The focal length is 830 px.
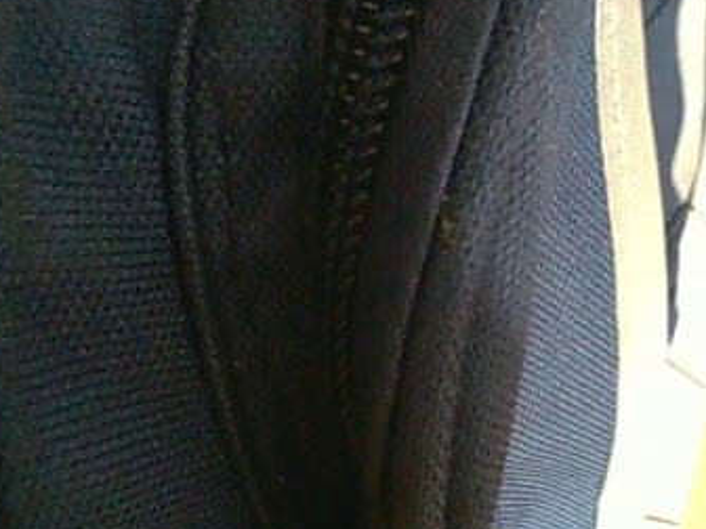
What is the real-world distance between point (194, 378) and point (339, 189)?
22mm

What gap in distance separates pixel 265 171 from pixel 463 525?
0.038 metres

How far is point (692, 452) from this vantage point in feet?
1.915

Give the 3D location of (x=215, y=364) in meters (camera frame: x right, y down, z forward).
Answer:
(-0.013, 0.009, 0.079)

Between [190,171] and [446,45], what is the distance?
0.026 metres

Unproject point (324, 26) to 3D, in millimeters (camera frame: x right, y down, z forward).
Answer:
(-3, -23, 80)

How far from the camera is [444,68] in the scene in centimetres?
7.0

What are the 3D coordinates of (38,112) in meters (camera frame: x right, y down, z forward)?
(-0.025, -0.012, 0.068)

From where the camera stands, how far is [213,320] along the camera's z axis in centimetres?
7.9

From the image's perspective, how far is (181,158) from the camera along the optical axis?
7.6cm

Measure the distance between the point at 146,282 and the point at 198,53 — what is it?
0.86 inches

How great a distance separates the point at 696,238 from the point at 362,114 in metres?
0.520

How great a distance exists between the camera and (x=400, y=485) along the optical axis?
71 mm

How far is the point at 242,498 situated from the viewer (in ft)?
0.271

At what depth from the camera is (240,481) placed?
0.082 m

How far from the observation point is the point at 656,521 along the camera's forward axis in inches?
21.47

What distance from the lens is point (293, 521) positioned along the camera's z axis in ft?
0.282
